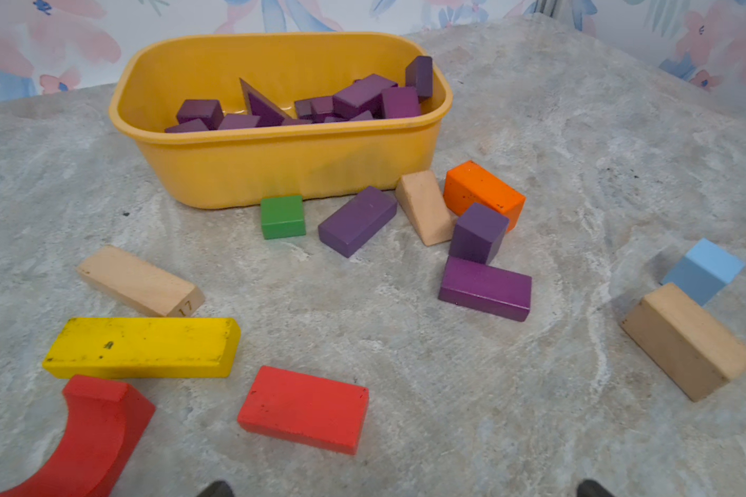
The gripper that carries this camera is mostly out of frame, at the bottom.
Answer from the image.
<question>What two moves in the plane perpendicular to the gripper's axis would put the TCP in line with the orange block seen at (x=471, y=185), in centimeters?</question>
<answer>Right 5 centimeters, then up 3 centimeters</answer>
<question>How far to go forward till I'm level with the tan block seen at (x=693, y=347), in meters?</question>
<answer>0.10 meters</answer>
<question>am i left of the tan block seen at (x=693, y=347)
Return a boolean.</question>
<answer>True</answer>
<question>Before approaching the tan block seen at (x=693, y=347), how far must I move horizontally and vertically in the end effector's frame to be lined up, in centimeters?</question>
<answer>Right 16 centimeters, then down 3 centimeters</answer>
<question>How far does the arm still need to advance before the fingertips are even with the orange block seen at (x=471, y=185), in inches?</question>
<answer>9 inches</answer>
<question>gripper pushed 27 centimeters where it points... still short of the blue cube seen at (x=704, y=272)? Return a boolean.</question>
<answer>False</answer>
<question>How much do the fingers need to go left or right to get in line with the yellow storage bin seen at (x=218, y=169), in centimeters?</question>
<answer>Left 13 centimeters</answer>
